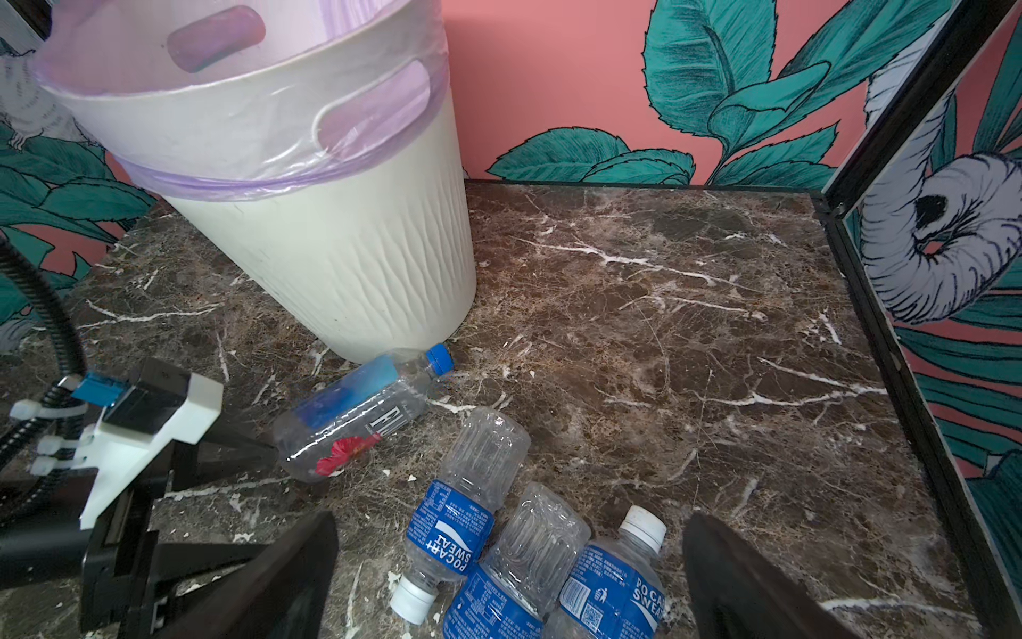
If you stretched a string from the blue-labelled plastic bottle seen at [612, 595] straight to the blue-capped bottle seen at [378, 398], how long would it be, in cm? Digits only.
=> 24.8
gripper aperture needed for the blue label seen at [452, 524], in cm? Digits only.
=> 5.9
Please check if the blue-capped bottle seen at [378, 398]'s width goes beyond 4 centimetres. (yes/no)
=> Yes
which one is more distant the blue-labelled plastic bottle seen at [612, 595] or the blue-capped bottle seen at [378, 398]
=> blue-capped bottle
